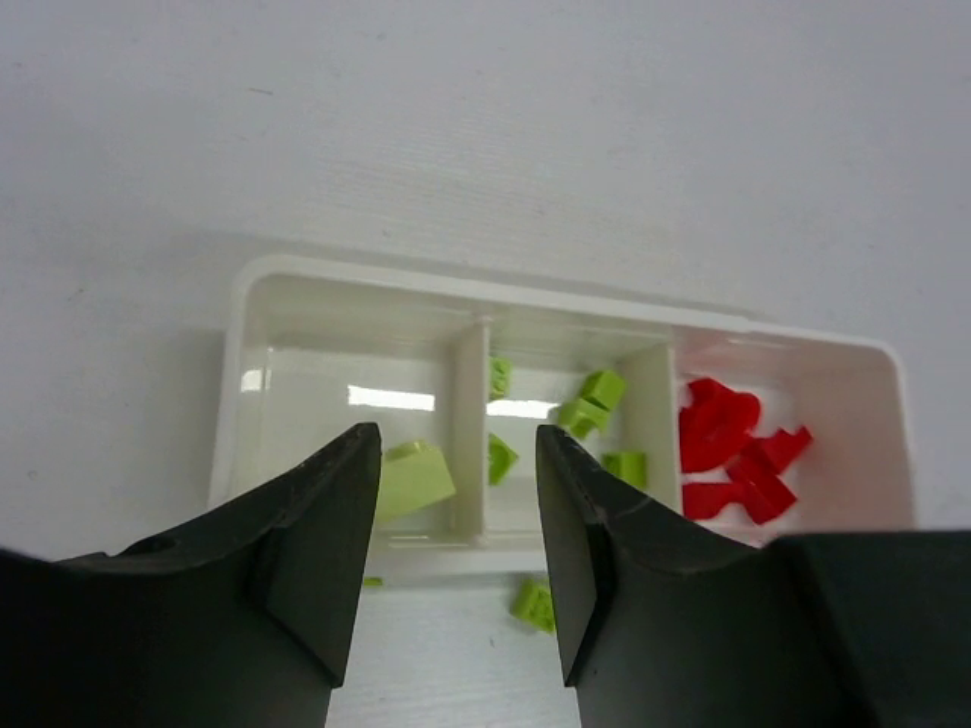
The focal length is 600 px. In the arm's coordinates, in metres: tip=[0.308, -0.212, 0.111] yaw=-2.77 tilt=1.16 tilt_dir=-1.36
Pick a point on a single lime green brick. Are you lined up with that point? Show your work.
Single lime green brick: pixel (414, 478)
Going straight down, the gripper lands at: (407, 463)
Gap right in the picture ~ 0.003 m
Gap up in the picture ~ -0.006 m
Picture right, in the arm's axes = (cos(yaw), sin(yaw)) = (cos(-2.77), sin(-2.77)) = (-0.932, -0.363)
Picture up, in the arm's axes = (-sin(yaw), cos(yaw)) = (0.363, -0.932)
Move = gap right * picture right + gap up * picture up = 0.003 * (-0.932, -0.363) + (-0.006) * (0.363, -0.932) = (-0.005, 0.005) m
Target = tip + move = (0.308, -0.212) + (-0.005, 0.005) = (0.303, -0.207) m
Distance to move = sqrt((-0.005)**2 + 0.005**2) = 0.007 m
Lined up (within 0.02 m)? 0.007 < 0.02, so yes
